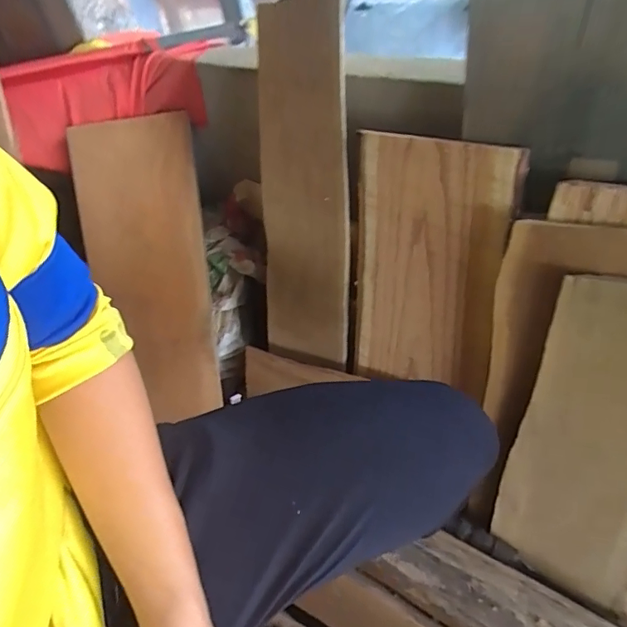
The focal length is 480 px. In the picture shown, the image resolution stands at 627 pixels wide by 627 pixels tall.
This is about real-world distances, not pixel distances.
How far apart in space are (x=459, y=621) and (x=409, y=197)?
1.903ft

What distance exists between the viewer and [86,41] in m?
0.940

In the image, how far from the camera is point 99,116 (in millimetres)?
966

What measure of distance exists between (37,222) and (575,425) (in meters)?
0.615

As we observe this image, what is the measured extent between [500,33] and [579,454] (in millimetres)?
557

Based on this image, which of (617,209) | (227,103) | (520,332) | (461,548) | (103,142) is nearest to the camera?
(617,209)

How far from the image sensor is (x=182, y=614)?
0.319 metres

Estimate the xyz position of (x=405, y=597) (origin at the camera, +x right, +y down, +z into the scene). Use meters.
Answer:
(0.134, 0.416, 0.699)

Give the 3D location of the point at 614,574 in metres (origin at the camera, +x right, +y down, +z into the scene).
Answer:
(0.399, 0.345, 0.631)

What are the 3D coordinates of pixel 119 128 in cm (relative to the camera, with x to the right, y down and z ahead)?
(-38.9, -37.2, 95.8)

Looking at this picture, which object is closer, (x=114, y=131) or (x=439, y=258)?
(x=439, y=258)

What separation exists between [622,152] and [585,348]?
0.712 ft

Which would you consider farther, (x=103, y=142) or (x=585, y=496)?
(x=103, y=142)

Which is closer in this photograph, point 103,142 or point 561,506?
point 561,506

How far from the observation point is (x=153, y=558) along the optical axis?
1.089 ft

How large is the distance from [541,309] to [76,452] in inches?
20.07

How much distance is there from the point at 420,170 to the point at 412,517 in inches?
16.34

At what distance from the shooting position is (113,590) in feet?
1.191

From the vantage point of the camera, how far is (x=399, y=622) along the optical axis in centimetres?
66.7

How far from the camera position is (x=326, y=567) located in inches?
16.54

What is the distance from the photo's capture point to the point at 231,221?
109.9 centimetres

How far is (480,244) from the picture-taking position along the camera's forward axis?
596 mm

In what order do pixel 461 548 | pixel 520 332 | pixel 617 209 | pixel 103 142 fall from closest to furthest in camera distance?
pixel 617 209
pixel 520 332
pixel 461 548
pixel 103 142
